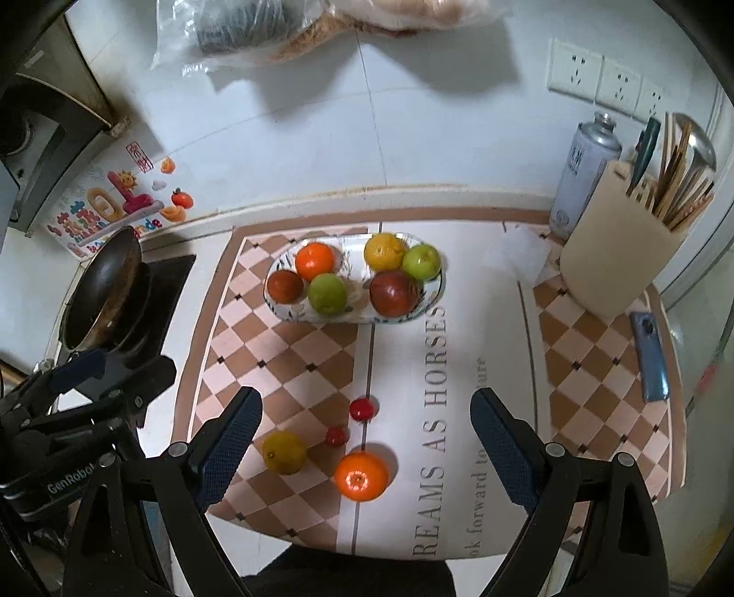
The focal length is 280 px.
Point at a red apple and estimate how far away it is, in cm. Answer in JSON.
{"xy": [393, 291], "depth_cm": 35.5}
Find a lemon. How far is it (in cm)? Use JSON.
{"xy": [284, 450], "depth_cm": 30.0}
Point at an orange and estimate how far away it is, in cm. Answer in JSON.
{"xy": [360, 477], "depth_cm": 27.6}
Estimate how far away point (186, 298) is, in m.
0.516
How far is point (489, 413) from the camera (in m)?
0.092
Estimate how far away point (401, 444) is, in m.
0.329
